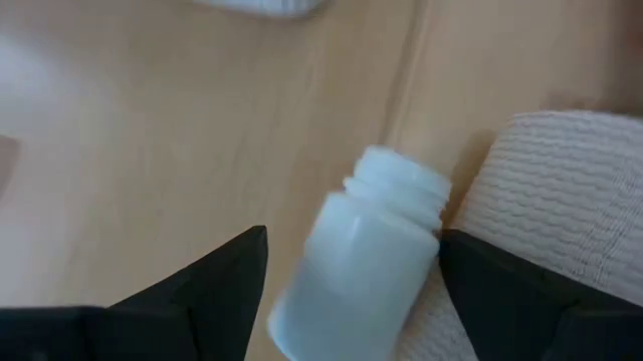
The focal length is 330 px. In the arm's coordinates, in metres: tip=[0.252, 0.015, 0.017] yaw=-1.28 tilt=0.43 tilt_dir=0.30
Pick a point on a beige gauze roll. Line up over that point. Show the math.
Beige gauze roll: at (563, 217)
Spot straight below the gripper: (354, 240)
Offset right in the picture ≈ 0.055 m
Offset up in the picture ≈ 0.007 m
Picture right, in the arm's axes = (cos(yaw), sin(yaw)) = (cos(-1.28), sin(-1.28)) = (0.287, -0.958)
Picture up, in the arm's axes = (-sin(yaw), cos(yaw)) = (0.958, 0.287)
Move = offset right · picture right + offset up · picture up = 0.055 · (0.287, -0.958) + 0.007 · (0.958, 0.287) = (0.022, -0.051) m
Goal = tip + move = (0.252, 0.015) + (0.022, -0.051) = (0.274, -0.036) m
Length of the move = √(0.022² + (-0.051)²) = 0.056 m
Lined up before the move (within 0.02 m)? 0.056 ≥ 0.02, so no
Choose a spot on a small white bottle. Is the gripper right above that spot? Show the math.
Small white bottle: at (359, 266)
Spot straight below the gripper: (354, 240)
Offset right in the picture ≈ 0.000 m
Offset up in the picture ≈ -0.006 m
Picture right, in the arm's axes = (cos(yaw), sin(yaw)) = (cos(-1.28), sin(-1.28)) = (0.287, -0.958)
Picture up, in the arm's axes = (-sin(yaw), cos(yaw)) = (0.958, 0.287)
Move = offset right · picture right + offset up · picture up = 0.000 · (0.287, -0.958) + (-0.006) · (0.958, 0.287) = (-0.006, -0.002) m
Goal = tip + move = (0.252, 0.015) + (-0.006, -0.002) = (0.246, 0.013) m
Length of the move = √((-0.006)² + (-0.002)²) = 0.006 m
Lined up (within 0.02 m)? 0.006 < 0.02, so yes
